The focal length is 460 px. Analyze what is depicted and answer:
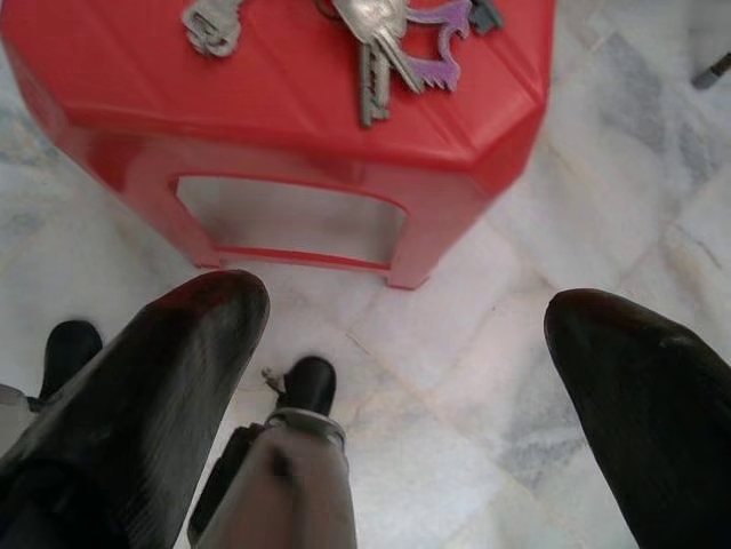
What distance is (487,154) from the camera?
21.9 centimetres

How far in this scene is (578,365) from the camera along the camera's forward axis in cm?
8.8

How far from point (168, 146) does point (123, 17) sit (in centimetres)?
5.9

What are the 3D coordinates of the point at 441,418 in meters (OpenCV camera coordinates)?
(0.112, 0.206, 0.644)

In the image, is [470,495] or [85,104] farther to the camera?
[470,495]

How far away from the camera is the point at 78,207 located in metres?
0.622

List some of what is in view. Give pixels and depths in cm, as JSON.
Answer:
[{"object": "keys", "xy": [388, 40], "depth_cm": 20.1}]

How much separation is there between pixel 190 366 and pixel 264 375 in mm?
585

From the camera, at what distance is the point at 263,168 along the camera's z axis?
0.763 ft

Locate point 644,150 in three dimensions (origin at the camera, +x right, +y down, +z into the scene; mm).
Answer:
(437, -188, 696)

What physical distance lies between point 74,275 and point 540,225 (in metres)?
0.662

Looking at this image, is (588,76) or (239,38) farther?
(588,76)

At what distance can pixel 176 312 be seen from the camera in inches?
2.83

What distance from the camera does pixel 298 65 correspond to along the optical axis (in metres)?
0.210

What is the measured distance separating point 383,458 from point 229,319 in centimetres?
60.8

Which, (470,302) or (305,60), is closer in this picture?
(305,60)

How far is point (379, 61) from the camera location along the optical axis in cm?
20.3

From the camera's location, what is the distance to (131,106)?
0.206 metres
